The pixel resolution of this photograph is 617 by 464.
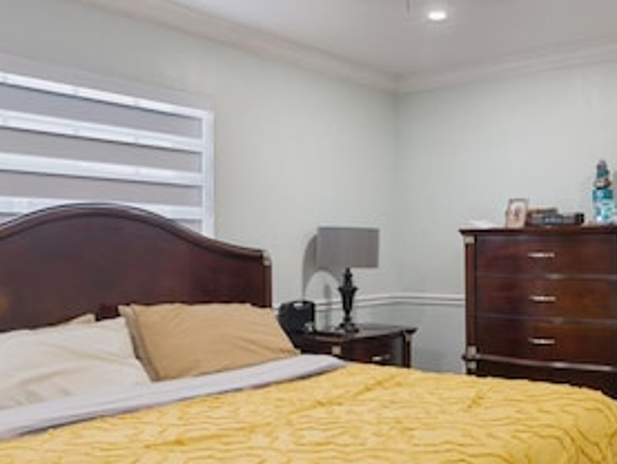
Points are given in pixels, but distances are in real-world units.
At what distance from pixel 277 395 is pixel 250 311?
92cm

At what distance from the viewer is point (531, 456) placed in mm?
1967

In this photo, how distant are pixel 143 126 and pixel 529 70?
2499 mm

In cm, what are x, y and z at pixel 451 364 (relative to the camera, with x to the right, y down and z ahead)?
(103, 95, 491)

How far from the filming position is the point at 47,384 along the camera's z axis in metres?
2.74

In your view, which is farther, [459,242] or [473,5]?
[459,242]

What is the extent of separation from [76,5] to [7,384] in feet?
6.00

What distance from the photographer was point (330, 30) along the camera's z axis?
4.10 meters

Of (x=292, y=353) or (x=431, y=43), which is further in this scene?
(x=431, y=43)

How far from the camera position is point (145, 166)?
379cm

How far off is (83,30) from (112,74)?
0.24 m

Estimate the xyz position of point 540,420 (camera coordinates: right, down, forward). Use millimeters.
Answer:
(774, 627, 2239)

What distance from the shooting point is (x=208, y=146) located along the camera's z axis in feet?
13.3

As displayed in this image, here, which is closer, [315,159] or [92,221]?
[92,221]

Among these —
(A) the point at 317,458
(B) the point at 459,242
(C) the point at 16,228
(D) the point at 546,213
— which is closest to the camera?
(A) the point at 317,458

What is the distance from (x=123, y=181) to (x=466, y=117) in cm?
243

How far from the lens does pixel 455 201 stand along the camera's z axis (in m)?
4.93

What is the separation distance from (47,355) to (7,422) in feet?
1.60

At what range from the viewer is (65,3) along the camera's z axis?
347 cm

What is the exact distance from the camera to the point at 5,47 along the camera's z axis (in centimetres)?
328

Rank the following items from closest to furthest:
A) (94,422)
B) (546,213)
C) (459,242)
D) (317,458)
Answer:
(317,458), (94,422), (546,213), (459,242)

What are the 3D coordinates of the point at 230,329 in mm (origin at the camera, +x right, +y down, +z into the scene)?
(-355, 464, 3419)

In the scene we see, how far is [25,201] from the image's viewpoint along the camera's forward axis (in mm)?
3349
